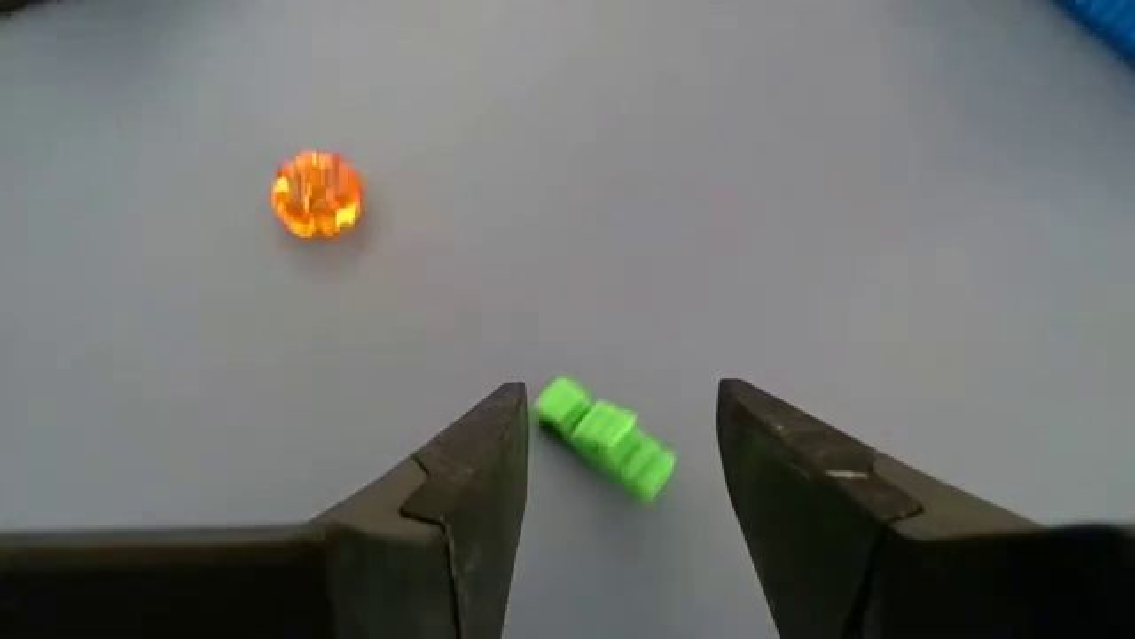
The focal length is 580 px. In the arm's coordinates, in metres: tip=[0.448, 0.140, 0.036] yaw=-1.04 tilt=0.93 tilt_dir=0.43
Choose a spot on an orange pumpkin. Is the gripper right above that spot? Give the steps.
Orange pumpkin: at (318, 196)
Spot straight below the gripper: (602, 442)
Gap right in the image ≈ -0.075 m
Gap up in the image ≈ 0.065 m
Image right, in the arm's axes = (cos(yaw), sin(yaw)) = (cos(-1.04), sin(-1.04)) = (0.506, -0.862)
Image up, in the arm's axes = (-sin(yaw), cos(yaw)) = (0.862, 0.506)
Move = gap right · image right + gap up · image up = -0.075 · (0.506, -0.862) + 0.065 · (0.862, 0.506) = (0.018, 0.098) m
New position = tip + move = (0.448, 0.140) + (0.018, 0.098) = (0.466, 0.238) m
Length of the move = √(0.018² + 0.098²) = 0.100 m
Lined up (within 0.02 m)? 0.100 ≥ 0.02, so no
